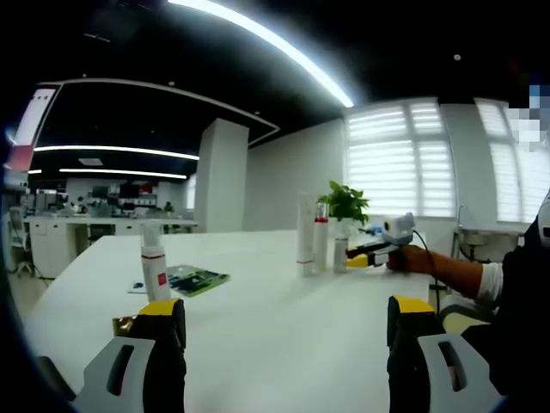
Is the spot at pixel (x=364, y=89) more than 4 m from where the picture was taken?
No.

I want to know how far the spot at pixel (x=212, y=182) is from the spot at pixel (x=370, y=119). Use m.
2.70

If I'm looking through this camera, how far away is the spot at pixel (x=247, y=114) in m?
2.73

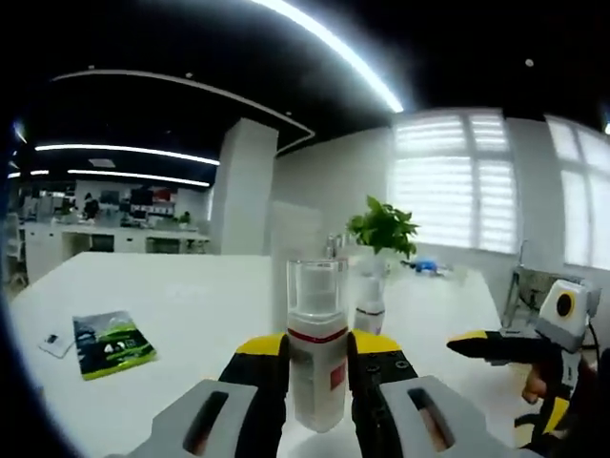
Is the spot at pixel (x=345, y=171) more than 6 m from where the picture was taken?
No.

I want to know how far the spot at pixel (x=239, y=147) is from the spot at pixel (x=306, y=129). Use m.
1.11

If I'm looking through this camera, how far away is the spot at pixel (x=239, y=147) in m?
2.50

